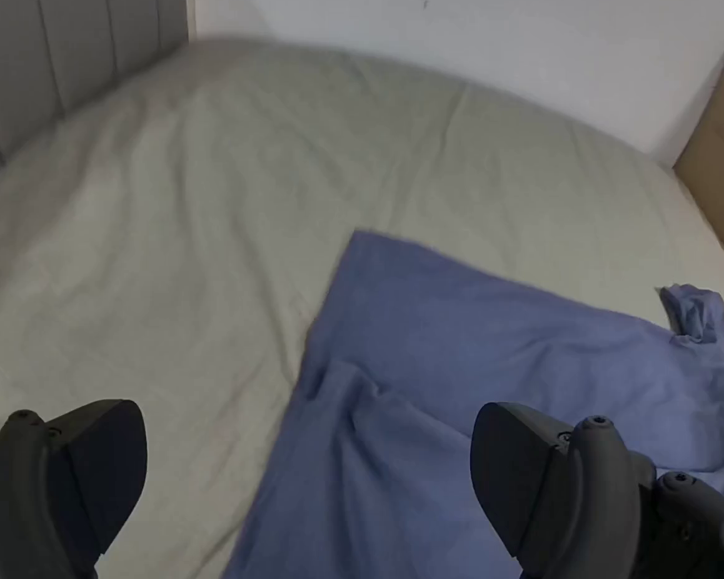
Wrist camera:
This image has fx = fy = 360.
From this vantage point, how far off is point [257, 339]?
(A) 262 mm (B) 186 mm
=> (A) 262 mm
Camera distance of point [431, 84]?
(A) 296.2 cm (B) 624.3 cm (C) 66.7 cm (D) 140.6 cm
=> (C) 66.7 cm
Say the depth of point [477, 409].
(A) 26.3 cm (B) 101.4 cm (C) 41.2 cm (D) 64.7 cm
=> (A) 26.3 cm
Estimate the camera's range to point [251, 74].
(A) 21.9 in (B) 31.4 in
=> (A) 21.9 in
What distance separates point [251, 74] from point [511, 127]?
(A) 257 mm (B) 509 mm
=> (B) 509 mm
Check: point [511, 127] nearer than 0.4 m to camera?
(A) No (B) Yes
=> (A) No
